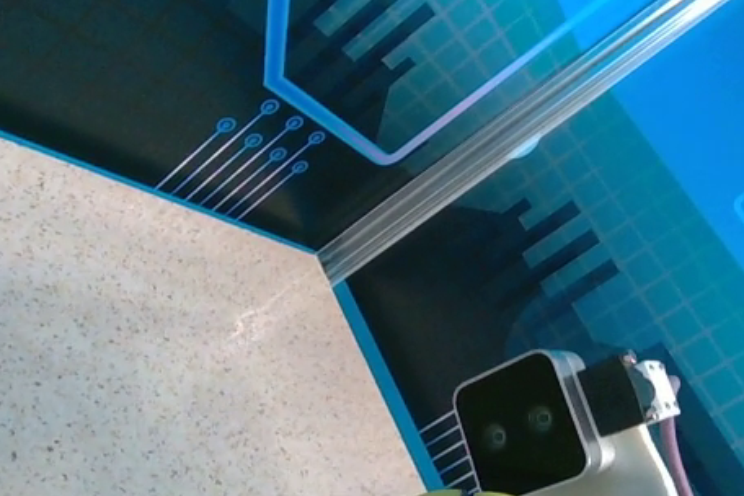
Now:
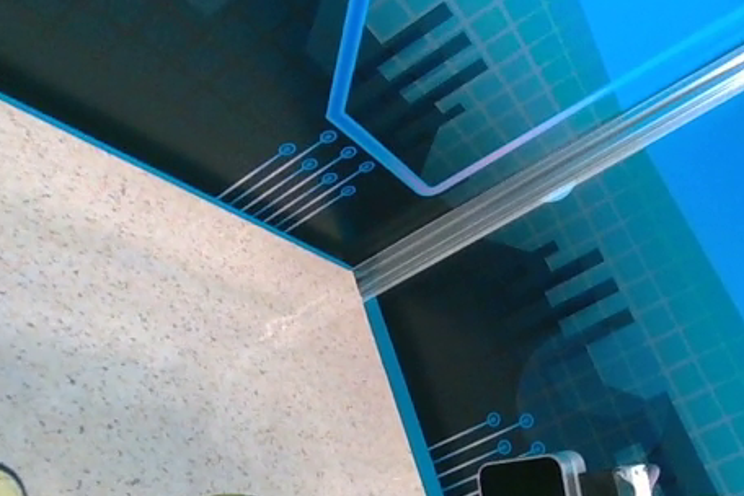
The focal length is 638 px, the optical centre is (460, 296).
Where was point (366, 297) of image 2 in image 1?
[334, 281]
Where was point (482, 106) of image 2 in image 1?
[433, 59]
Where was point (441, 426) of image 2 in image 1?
[430, 407]
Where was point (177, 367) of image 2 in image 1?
[125, 374]
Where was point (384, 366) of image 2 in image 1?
[361, 350]
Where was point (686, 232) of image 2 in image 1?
[663, 172]
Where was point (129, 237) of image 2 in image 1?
[54, 235]
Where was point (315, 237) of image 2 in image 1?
[271, 222]
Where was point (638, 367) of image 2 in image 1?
[629, 320]
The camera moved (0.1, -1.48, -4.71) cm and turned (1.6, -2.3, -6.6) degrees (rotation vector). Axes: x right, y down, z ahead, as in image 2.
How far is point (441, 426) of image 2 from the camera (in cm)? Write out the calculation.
Match in image 1: (430, 407)
Lens distortion: small
Corrected for the turn = (430, 407) rotated by (-1.6, 2.3, 6.6) degrees = (442, 422)
Disparity in y = 422 - 426 = -4 px, too small to triangulate
Estimated depth ~ 82.8 cm
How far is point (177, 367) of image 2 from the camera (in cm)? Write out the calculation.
Match in image 1: (125, 374)
Lens distortion: small
Corrected for the turn = (125, 374) rotated by (-1.6, 2.3, 6.6) degrees = (148, 353)
Disparity in x = 148 - 177 = -29 px
Pixels from centre = 148 - 460 = -312 px
Depth = (focal length * move right - pixels from centre * move ahead) / disparity = (638 * 0.1 - (-312) * (-4.71)) / (-29) = (63.8 - 1469.52) / (-29) = -1405.72 / (-29) = 48.5 cm
